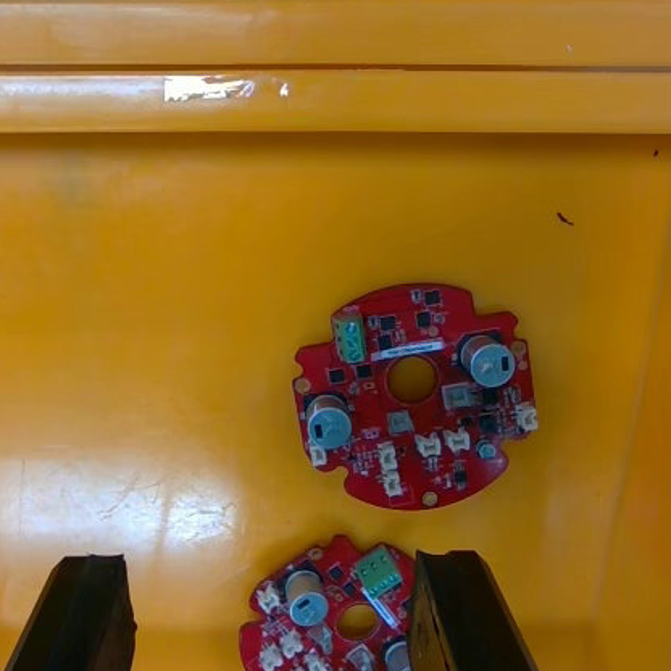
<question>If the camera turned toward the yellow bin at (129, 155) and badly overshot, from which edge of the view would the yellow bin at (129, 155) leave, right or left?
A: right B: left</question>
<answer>A: right</answer>
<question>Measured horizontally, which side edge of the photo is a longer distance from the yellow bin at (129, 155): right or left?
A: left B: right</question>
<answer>B: right</answer>
